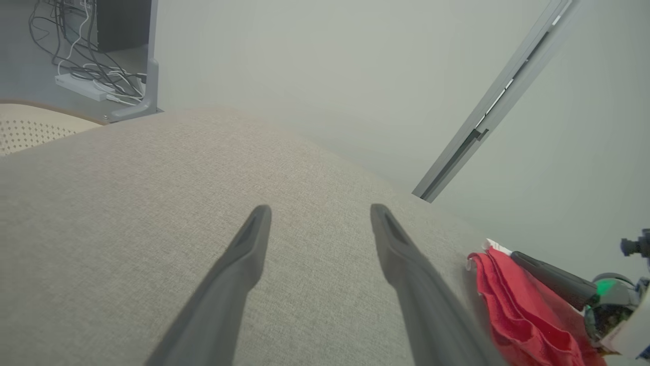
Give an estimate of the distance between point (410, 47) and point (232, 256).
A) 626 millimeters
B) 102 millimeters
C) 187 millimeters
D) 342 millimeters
A
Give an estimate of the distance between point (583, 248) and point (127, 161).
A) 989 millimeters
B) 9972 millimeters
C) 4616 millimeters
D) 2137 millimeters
A
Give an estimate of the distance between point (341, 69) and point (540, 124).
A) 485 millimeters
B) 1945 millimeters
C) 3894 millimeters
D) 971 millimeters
A
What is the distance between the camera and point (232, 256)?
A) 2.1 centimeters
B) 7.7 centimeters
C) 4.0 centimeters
B
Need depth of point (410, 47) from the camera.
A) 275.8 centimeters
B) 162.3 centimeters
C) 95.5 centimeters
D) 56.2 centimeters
D
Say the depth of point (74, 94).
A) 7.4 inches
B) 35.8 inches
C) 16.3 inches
B
